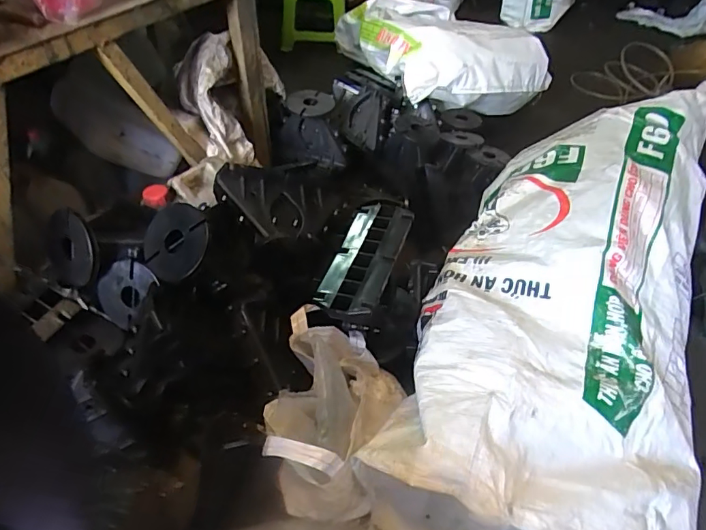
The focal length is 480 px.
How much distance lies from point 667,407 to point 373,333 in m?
0.420

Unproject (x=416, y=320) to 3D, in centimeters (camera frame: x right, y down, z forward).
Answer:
(10.3, 9.1, 78.0)

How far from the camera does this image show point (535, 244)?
0.773 m

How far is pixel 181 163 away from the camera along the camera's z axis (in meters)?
1.059

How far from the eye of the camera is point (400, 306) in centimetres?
82.1

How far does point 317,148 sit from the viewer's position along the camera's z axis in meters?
1.273

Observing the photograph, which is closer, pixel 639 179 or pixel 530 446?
pixel 530 446

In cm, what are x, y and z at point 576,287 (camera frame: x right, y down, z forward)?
(32.7, 3.3, 69.4)

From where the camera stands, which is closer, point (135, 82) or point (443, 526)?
point (443, 526)

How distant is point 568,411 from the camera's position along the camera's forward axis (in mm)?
568

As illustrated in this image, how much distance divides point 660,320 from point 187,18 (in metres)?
1.460

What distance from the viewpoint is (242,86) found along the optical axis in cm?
109.0

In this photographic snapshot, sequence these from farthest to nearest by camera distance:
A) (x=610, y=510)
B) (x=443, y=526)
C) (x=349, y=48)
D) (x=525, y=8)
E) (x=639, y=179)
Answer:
(x=525, y=8) > (x=349, y=48) > (x=639, y=179) > (x=443, y=526) > (x=610, y=510)

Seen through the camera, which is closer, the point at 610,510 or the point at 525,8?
the point at 610,510

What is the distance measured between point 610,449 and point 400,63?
1.195 metres

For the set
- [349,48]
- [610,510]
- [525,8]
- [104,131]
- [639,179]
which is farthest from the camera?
[525,8]

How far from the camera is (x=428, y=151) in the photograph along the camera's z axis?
118.7cm

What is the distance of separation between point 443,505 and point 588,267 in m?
0.428

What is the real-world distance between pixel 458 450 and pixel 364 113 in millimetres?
1040

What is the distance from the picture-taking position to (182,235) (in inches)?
27.81

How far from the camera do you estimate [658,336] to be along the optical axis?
0.692m

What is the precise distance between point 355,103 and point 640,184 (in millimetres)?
796

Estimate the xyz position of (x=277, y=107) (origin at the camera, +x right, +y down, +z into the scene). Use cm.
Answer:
(-19.8, -41.3, 125.4)
